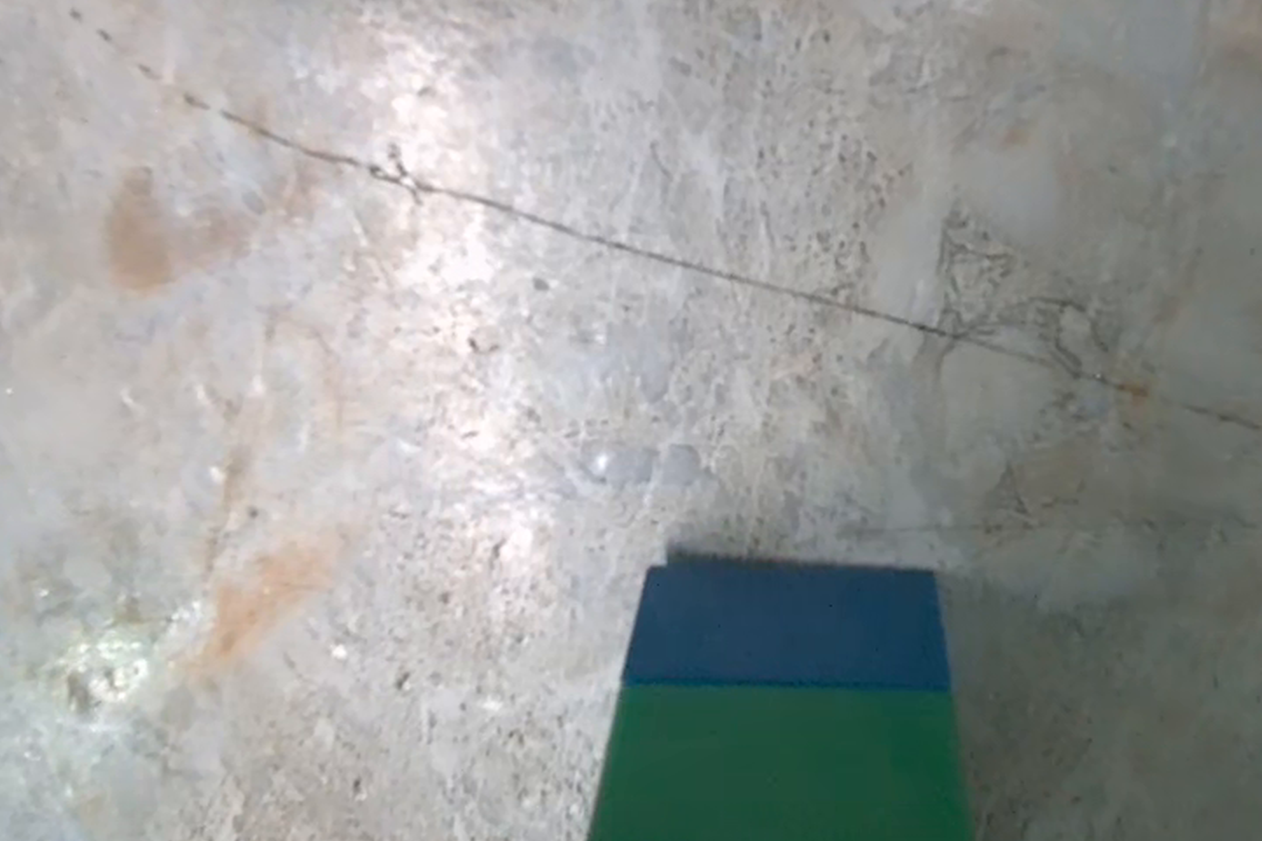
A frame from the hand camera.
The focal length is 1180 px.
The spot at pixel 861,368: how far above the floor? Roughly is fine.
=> Its height is 0.00 m.
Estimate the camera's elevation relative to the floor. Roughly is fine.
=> The camera is at 0.11 m.
